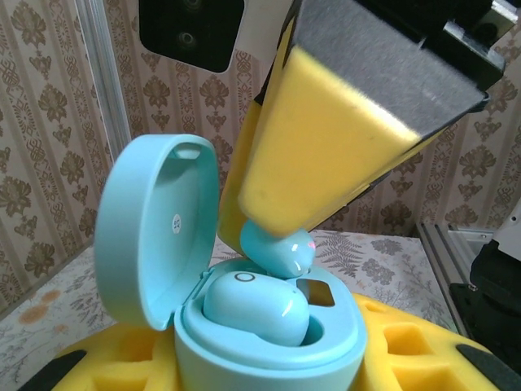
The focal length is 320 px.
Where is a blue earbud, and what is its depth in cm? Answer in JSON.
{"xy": [259, 305], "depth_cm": 5.6}
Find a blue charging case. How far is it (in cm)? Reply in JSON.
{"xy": [156, 224], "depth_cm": 6.9}
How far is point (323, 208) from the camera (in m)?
0.072
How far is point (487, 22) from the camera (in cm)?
9.8
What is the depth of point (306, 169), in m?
0.070
